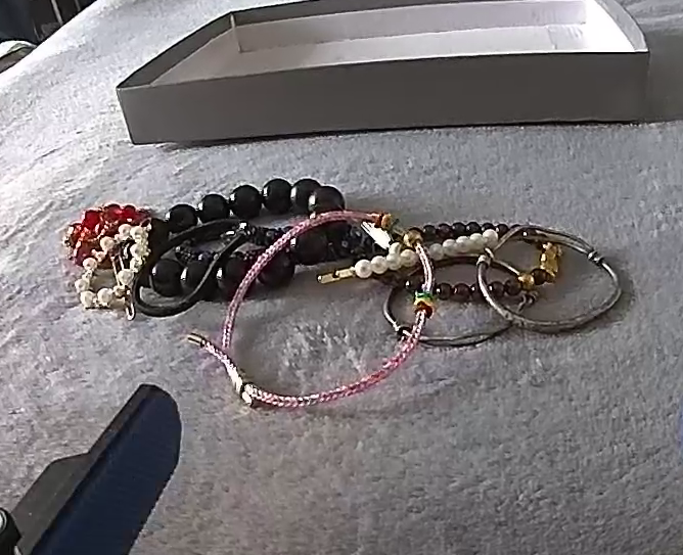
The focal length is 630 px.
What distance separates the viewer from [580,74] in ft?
0.910

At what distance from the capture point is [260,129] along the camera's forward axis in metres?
0.333

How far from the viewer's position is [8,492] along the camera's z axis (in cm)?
16.2

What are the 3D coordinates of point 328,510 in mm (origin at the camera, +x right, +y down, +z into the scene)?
(-4, 57, 147)

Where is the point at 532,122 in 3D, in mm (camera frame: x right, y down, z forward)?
(96, -79, 303)

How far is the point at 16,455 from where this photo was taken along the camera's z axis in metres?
0.176

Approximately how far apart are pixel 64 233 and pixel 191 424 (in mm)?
162

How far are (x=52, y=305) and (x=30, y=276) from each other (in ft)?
0.108

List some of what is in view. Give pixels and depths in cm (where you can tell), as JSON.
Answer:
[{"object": "pink cord bracelet", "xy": [331, 324]}, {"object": "tray", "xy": [383, 90], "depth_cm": 30.5}, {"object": "silver bangles", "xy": [555, 290]}]

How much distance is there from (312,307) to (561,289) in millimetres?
84

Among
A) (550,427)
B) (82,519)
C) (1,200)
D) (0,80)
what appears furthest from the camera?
(0,80)

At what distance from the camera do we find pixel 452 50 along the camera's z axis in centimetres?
41.7

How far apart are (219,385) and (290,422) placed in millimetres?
29

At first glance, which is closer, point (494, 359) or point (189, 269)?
point (494, 359)

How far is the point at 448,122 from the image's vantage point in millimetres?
309

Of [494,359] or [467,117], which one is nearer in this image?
[494,359]

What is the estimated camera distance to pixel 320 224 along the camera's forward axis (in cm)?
22.8

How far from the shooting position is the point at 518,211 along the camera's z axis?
0.243 metres
